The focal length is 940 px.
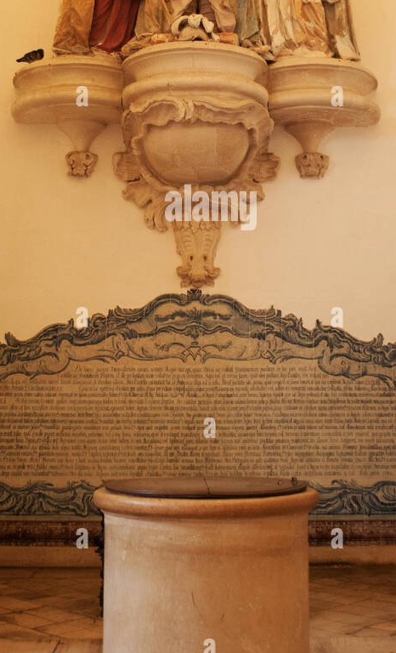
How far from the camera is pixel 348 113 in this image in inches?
263

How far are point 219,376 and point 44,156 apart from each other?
2.09 meters

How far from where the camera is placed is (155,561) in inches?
133

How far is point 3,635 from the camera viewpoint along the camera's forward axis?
476cm

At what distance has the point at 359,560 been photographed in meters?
6.60

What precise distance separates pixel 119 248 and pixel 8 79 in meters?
1.57

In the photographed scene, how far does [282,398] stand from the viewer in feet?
21.9

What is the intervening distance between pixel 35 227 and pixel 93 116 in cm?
92

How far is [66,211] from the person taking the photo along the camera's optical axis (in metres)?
6.90

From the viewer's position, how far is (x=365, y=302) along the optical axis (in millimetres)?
6829

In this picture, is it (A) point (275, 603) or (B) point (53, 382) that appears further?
(B) point (53, 382)

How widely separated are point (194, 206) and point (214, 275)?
1.74ft

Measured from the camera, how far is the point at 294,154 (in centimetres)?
696

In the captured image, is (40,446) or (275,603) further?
(40,446)

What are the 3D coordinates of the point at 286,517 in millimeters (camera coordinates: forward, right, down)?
(3465, 323, 689)

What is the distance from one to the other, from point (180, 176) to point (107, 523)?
350 cm

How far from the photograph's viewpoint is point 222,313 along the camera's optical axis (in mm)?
6768

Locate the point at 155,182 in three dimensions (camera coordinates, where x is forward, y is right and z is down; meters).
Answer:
(6.75, -0.31, -1.05)

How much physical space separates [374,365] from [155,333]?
5.21 ft

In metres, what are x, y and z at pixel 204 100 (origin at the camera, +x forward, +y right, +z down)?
(6.17, 0.04, -1.51)
